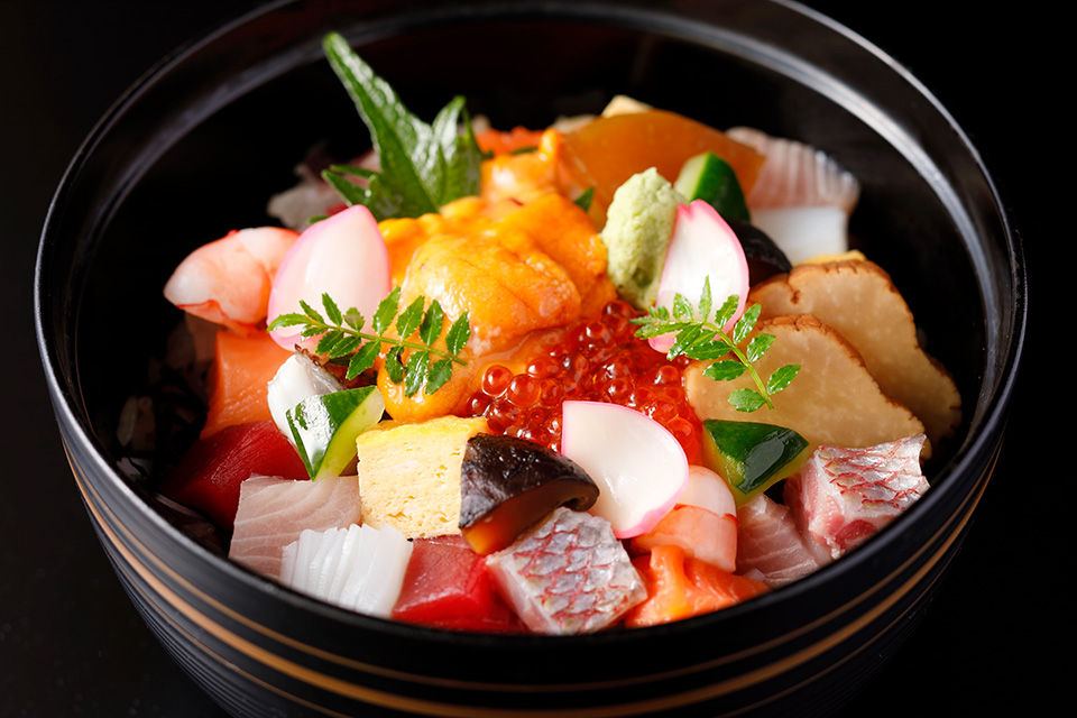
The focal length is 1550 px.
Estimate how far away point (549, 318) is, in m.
0.266
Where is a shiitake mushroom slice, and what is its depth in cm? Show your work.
Pixel: (515, 489)
Opposite edges: (460, 504), (585, 471)
Apparent span = √((585 - 460)² + (504 - 471)²) = 129 px
Real span ≈ 2.0 cm
Distance from the camera = focal length · real span / apparent span = 1550 · 2.0 / 129 = 24.0 cm
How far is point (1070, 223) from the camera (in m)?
0.373
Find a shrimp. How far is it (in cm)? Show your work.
Pixel: (231, 277)
Opposite edges: (182, 309), (298, 233)
Apparent span = √((298 - 182)² + (309 - 233)²) = 139 px
Real span ≈ 2.5 cm
Distance from the camera = focal length · real span / apparent span = 1550 · 2.5 / 139 = 27.9 cm
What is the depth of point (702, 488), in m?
0.246
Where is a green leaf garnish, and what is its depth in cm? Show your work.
Pixel: (369, 346)
Opposite edges: (273, 321), (466, 361)
Apparent span = √((466 - 273)² + (361 - 321)²) = 197 px
Real span ≈ 3.3 cm
Distance from the camera = focal length · real span / apparent span = 1550 · 3.3 / 197 = 26.0 cm
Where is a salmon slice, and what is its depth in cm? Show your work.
Pixel: (686, 588)
Opposite edges: (647, 589), (765, 585)
Apparent span = √((765 - 647)² + (589 - 585)²) = 118 px
Real span ≈ 1.8 cm
Distance from the camera = focal length · real span / apparent span = 1550 · 1.8 / 118 = 23.6 cm
